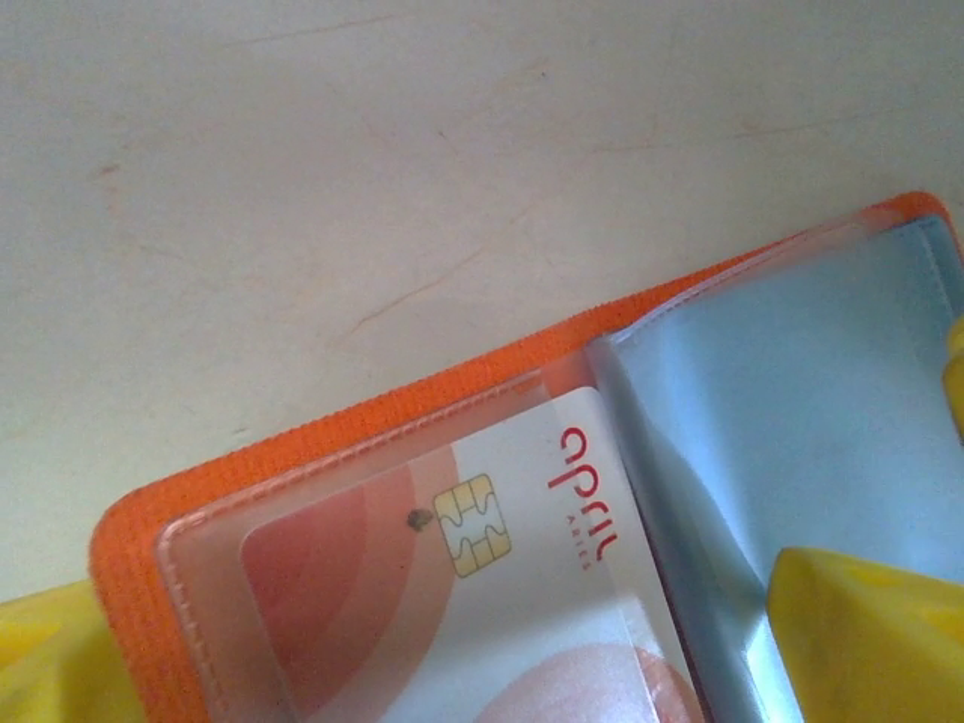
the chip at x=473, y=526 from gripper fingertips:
1.0 cm.
